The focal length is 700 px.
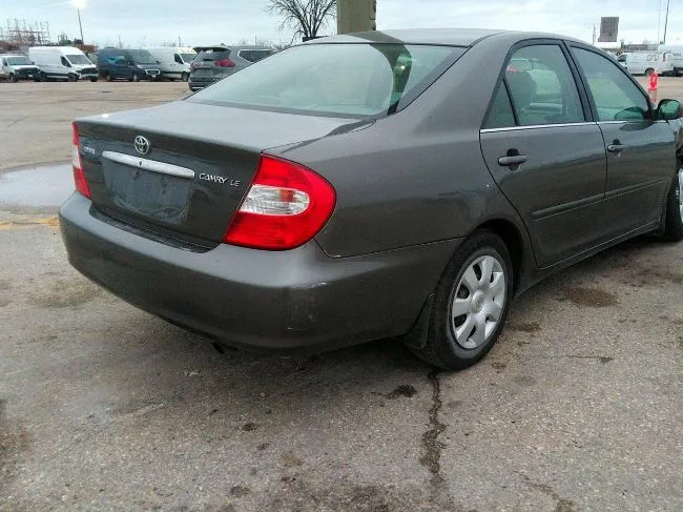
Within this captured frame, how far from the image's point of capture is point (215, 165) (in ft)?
8.32

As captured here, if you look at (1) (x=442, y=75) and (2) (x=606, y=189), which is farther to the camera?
(2) (x=606, y=189)

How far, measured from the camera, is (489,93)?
10.2 feet

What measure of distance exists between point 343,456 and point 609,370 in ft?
4.48

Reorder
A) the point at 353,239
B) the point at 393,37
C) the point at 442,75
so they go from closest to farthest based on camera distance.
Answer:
the point at 353,239, the point at 442,75, the point at 393,37

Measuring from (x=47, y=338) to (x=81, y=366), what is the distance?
43 centimetres

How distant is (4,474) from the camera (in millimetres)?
2477

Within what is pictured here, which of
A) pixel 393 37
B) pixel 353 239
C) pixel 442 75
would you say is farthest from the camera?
pixel 393 37

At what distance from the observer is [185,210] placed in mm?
2650

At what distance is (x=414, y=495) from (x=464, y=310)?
3.17 ft

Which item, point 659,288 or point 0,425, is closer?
point 0,425

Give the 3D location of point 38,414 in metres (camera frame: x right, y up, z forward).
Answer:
(-1.19, -0.62, 2.86)

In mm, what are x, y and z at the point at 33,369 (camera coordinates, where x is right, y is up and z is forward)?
(-1382, -508, 3246)

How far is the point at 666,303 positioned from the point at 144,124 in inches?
117

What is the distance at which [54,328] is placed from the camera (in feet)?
12.1

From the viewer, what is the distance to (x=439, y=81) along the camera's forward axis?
9.83ft

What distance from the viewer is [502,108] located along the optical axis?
319 centimetres

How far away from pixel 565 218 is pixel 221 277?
1.91m

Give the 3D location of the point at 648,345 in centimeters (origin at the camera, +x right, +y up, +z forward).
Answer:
(151, -44, 339)

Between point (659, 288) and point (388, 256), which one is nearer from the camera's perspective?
point (388, 256)

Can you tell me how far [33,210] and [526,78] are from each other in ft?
15.1

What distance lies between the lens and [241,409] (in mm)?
2871

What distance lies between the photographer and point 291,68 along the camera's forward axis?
3.59 meters
